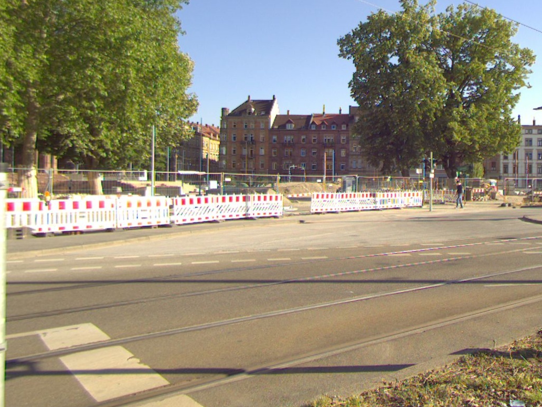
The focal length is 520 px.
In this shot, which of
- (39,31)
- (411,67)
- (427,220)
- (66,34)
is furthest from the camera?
(411,67)

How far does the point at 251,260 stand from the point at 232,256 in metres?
0.79

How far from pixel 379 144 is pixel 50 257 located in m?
44.0

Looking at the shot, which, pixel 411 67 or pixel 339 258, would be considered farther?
pixel 411 67

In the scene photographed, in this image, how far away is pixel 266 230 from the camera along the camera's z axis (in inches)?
647

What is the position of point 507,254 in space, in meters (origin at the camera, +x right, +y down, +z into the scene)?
(4.76, 1.03, 9.85)

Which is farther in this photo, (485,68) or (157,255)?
(485,68)

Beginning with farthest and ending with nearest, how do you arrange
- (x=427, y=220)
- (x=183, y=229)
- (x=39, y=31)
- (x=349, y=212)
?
(x=39, y=31), (x=349, y=212), (x=427, y=220), (x=183, y=229)

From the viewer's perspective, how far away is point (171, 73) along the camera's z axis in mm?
35540

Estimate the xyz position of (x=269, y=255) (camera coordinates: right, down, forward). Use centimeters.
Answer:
(1, 97, 1033)

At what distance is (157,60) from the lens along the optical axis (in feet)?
103

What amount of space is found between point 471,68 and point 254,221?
3985 centimetres

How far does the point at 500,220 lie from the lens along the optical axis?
60.6ft

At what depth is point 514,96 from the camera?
171ft

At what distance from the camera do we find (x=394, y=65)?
4926cm

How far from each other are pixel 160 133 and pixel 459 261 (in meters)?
37.3

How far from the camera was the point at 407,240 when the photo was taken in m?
12.5

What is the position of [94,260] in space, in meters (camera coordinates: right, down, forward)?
(-3.17, 0.99, 10.40)

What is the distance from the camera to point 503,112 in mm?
52611

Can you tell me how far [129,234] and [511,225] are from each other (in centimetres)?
1192

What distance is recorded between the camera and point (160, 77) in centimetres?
3402

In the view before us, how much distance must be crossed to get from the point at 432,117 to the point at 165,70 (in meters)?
31.1
